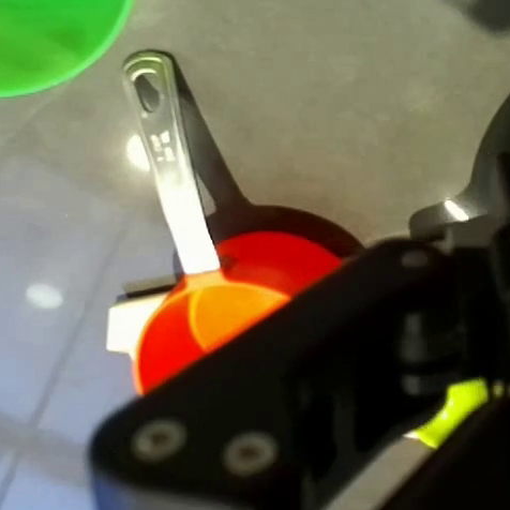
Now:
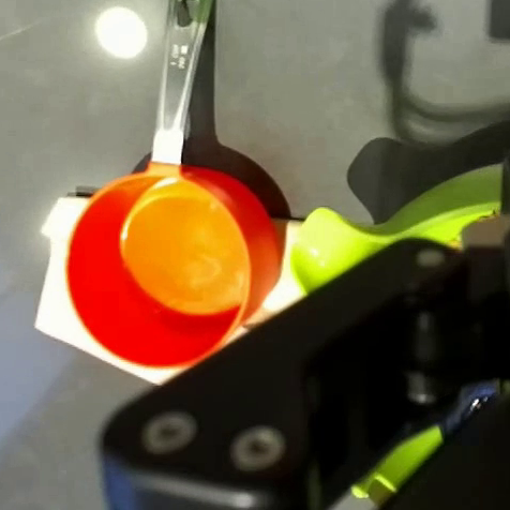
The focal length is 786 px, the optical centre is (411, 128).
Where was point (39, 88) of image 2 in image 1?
[29, 214]
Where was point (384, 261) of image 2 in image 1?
on the gripper
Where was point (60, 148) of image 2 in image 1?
[84, 261]
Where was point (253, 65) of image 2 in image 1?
[253, 116]
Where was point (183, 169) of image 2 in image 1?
[226, 262]
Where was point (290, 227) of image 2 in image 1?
hidden
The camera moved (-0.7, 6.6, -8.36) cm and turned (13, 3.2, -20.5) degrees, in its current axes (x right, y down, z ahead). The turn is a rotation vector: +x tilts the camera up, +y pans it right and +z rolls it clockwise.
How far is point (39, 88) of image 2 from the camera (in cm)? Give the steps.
In image 1: (29, 214)
Lens distortion: small
With the camera's turn undone = (29, 214) rotated by (-13, -3.2, 20.5) degrees = (-78, 243)
Shift in y = 243 - 88 = 155 px
Pixels from centre = 243 - 128 = 115 px
Depth = (focal length * move down - pixels from centre * move ahead) / shift = (786 * 6.6 - 115 * (-8.36)) / 155 = (5187.6 - (-961.4)) / 155 = 6149 / 155 = 39.7 cm
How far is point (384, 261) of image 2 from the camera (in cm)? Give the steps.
In image 1: it moves with the camera, so can't triangulate
Estimated depth: about 11.9 cm
